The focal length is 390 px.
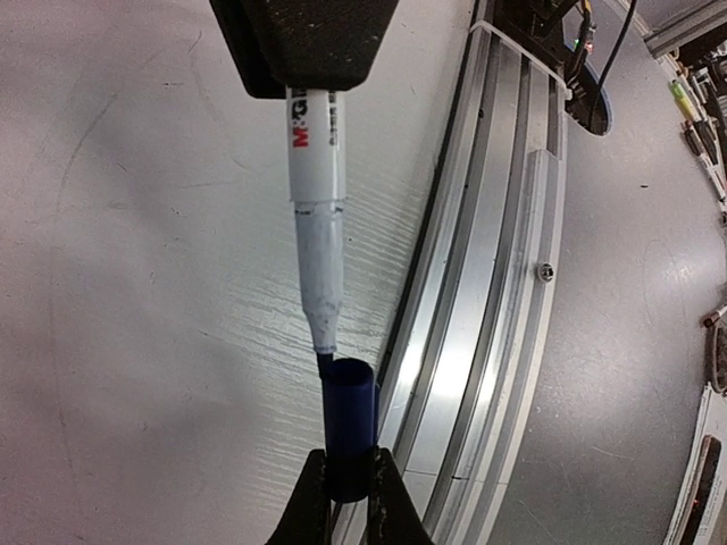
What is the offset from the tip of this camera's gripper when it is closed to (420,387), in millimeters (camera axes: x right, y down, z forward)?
(31, 5, 79)

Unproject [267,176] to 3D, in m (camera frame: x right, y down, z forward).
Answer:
(-0.040, -0.041, 0.172)

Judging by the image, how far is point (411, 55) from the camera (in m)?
0.218

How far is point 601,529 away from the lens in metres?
0.208

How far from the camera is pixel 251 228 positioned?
0.544 feet

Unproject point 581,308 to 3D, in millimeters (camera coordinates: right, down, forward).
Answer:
(146, 27, 218)

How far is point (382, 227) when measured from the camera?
0.622 feet

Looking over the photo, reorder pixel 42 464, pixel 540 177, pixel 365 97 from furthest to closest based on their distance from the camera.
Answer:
pixel 540 177, pixel 365 97, pixel 42 464

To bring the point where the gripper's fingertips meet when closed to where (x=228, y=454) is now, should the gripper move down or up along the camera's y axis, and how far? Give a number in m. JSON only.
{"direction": "down", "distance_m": 0.029}

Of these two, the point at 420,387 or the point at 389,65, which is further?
the point at 389,65

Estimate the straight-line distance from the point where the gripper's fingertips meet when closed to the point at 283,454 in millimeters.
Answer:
75

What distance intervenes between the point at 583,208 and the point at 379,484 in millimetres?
240

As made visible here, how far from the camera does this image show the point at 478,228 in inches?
7.79

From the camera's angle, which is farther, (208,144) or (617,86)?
(617,86)

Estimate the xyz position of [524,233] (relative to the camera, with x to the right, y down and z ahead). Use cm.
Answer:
(9.8, -1.9, 20.8)

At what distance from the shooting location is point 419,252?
19.6cm

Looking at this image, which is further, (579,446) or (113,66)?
(579,446)

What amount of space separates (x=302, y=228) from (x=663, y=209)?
39.6cm

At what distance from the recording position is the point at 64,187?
0.136 metres

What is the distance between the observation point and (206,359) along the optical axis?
15.0cm

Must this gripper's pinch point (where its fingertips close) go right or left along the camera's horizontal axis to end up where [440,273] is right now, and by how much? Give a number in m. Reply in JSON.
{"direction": "right", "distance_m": 0.042}

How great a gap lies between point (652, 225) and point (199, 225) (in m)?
0.360

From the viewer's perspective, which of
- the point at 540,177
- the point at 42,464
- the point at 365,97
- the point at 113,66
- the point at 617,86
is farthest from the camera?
the point at 617,86

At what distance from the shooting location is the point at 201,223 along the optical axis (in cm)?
15.8

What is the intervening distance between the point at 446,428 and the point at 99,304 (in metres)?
0.167

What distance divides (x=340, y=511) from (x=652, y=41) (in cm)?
66.5

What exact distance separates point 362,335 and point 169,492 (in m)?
0.114
